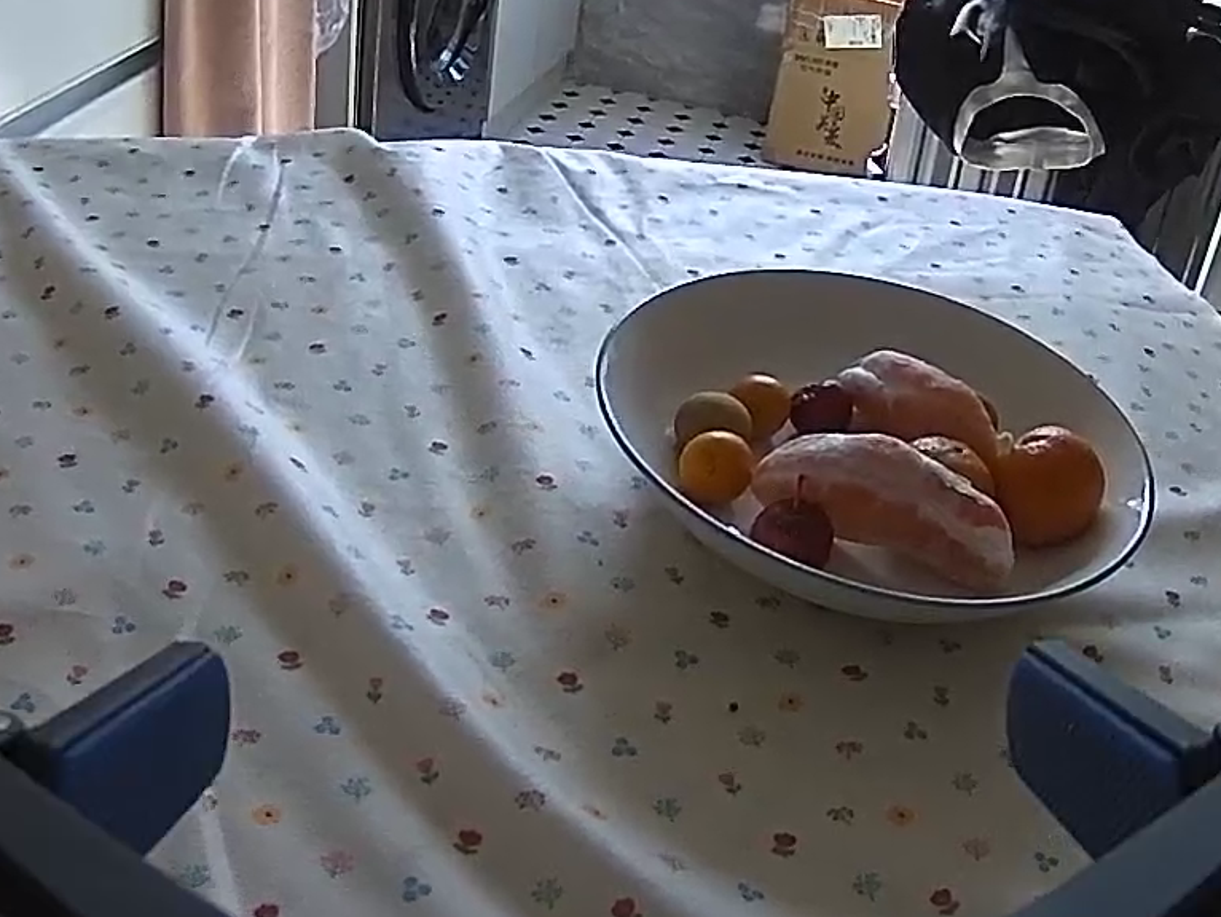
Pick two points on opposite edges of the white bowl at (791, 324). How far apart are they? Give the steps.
Physical size ≈ 20.5 cm
Edges: (600, 357), (1141, 537)
Size in the image = √((1141 - 600)² + (537 - 357)²) = 570 px
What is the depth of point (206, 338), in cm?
47.2
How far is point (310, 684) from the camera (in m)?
0.327
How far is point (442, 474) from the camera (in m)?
0.423
